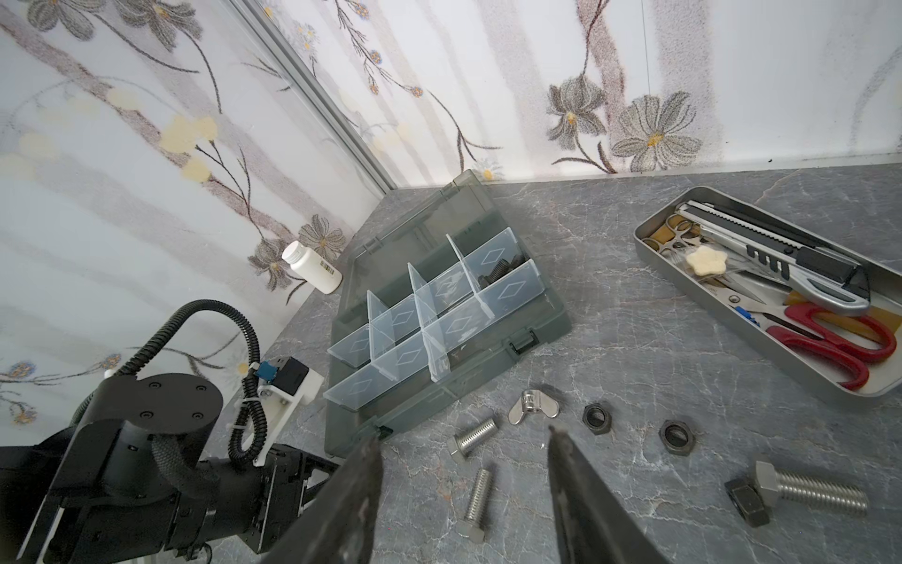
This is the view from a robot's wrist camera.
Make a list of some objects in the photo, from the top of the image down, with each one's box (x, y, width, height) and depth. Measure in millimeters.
- plastic compartment organizer box: [324, 172, 246, 284], 431 mm
- utility knife: [677, 201, 193, 115], 235 mm
- small metal scissors: [641, 213, 65, 42], 339 mm
- white plastic bottle: [282, 241, 60, 53], 600 mm
- cream flower-shaped object: [686, 245, 42, 31], 296 mm
- red handled scissors: [706, 284, 191, 106], 243 mm
- dark hex nut: [582, 403, 30, 32], 277 mm
- silver metal bolt: [448, 417, 50, 47], 309 mm
- dark hex nut: [659, 420, 36, 36], 241 mm
- silver metal bolt: [754, 456, 114, 60], 192 mm
- silver metal bolt: [457, 469, 35, 75], 260 mm
- dark hex nut: [724, 477, 46, 51], 199 mm

